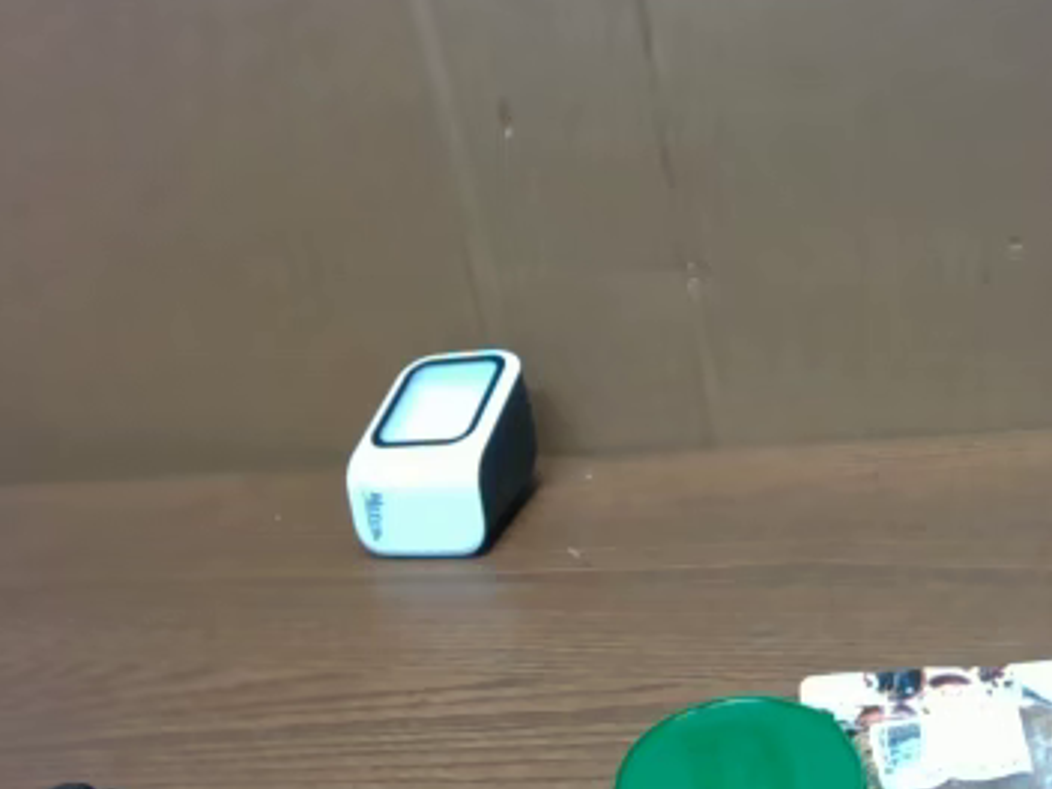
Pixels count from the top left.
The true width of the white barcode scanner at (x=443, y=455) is 0.113 m.
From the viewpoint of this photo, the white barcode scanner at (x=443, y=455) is 0.567 m away.
